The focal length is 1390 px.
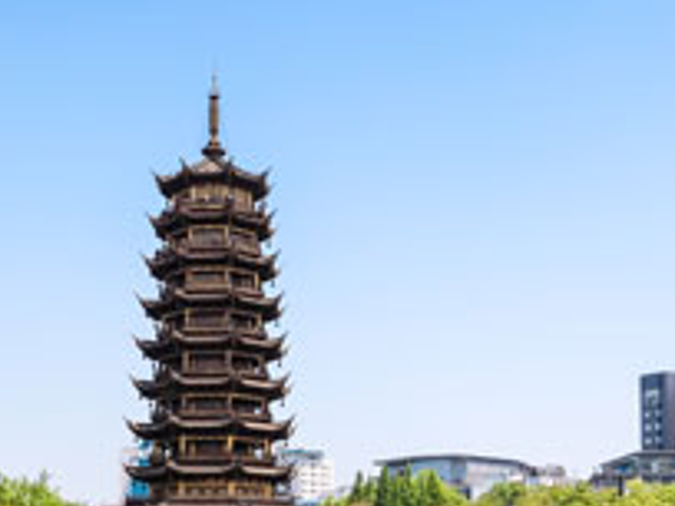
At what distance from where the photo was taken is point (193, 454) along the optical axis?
6926 centimetres

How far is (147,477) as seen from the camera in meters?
69.6

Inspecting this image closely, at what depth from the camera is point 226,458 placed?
226 ft

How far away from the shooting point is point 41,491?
5220cm

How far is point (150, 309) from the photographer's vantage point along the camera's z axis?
72363 millimetres

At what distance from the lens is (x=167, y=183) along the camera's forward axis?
7398cm

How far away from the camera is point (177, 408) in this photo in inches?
2760
